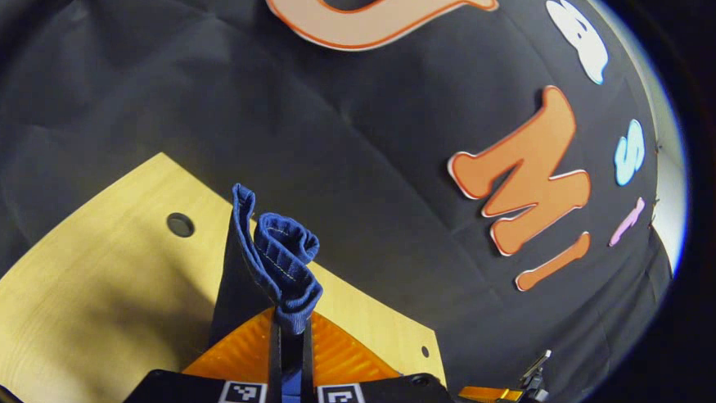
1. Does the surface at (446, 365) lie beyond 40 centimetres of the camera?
Yes.
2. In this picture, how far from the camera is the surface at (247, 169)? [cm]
50.6 centimetres.
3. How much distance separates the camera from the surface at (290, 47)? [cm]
33.8 centimetres.
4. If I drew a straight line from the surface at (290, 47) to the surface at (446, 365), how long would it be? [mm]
1251 millimetres.
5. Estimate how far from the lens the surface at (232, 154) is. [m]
0.484 metres.
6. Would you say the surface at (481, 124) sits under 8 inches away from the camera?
No.
